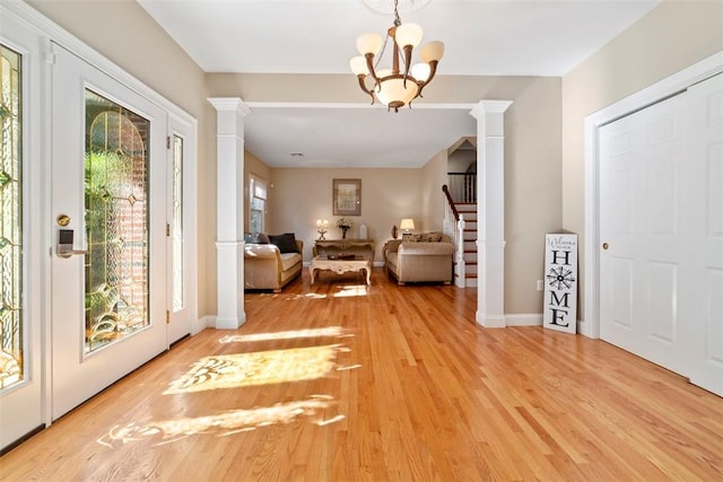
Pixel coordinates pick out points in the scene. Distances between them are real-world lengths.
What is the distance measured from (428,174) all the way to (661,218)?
19.9 ft

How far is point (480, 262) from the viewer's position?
3.55 metres

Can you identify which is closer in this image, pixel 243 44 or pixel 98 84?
pixel 98 84

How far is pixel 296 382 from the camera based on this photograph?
7.09ft

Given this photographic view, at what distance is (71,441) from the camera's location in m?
1.54

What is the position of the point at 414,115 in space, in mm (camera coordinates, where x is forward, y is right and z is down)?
(4910, 759, -1812)

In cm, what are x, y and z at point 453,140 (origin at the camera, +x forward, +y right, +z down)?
(629, 171, -186)

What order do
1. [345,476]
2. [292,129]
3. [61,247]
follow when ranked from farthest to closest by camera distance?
[292,129] > [61,247] > [345,476]

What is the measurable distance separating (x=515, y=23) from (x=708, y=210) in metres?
1.83

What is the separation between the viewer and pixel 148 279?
2.50 m

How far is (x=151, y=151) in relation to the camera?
2.53 metres

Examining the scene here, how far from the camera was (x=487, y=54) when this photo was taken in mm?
3045

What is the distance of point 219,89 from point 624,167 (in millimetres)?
3727

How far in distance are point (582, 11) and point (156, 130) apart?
3.26m

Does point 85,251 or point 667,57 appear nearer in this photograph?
point 85,251

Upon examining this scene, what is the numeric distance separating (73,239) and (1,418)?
837 millimetres

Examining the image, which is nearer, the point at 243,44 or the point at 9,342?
the point at 9,342

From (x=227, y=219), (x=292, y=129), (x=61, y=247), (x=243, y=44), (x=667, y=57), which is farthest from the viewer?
(x=292, y=129)

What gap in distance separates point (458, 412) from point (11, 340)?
6.99ft

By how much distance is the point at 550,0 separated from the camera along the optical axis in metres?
2.34

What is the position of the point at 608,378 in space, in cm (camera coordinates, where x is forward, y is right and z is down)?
(222, 161, 90)

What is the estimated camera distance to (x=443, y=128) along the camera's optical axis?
217 inches

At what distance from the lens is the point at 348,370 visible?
2.34 m
